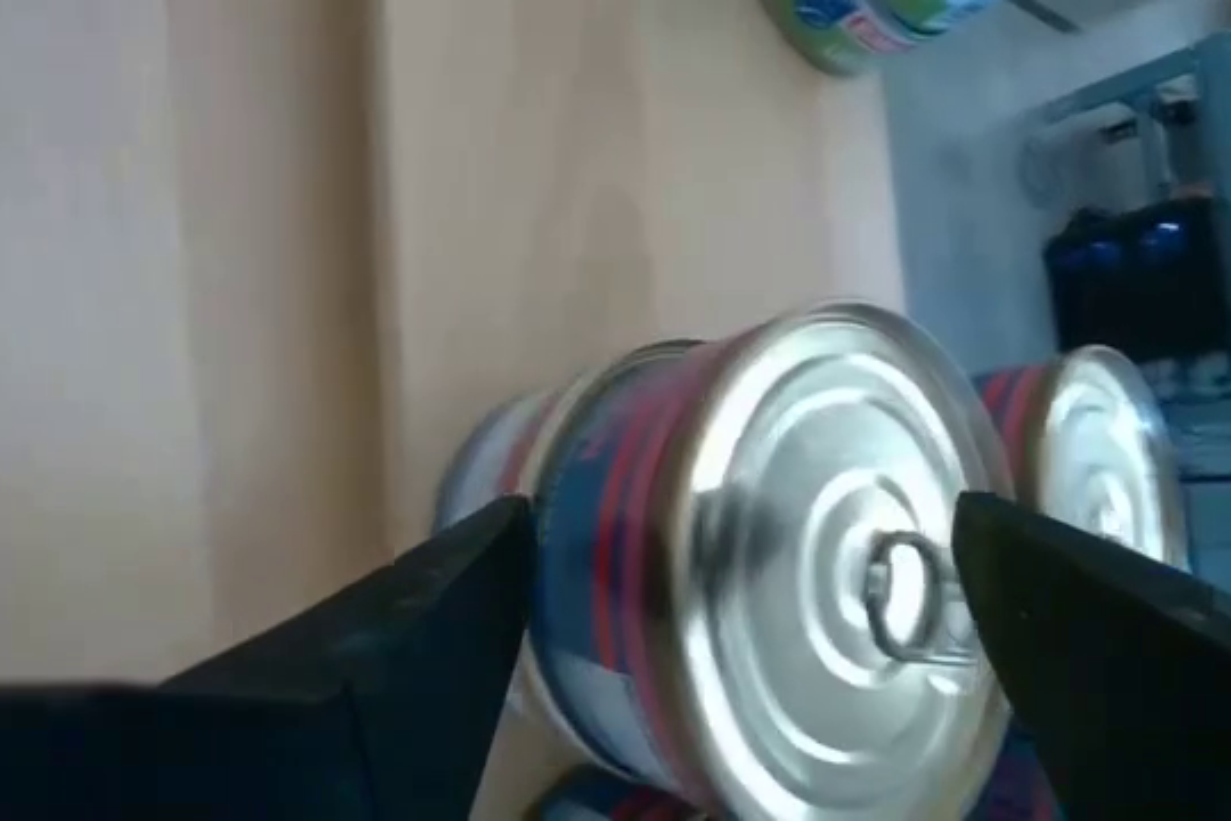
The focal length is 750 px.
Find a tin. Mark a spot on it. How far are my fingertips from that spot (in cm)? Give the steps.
Where the fingertips would meet: pixel (744, 539), depth ≈ 10.9 cm
Tin: pixel (828, 37), depth ≈ 26.3 cm
Ahead = object depth − fingertip depth = 26.3 − 10.9 = 15.4 cm
Right of the fingertips ≈ 4.5 cm
Down from the fingertips ≈ -15.2 cm
Distance = √(ahead² + right² + down²) = √(15.4² + 4.5² + (-15.2)²) = 22.1 cm
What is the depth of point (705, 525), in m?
0.098
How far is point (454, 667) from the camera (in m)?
0.077
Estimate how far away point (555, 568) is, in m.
0.112
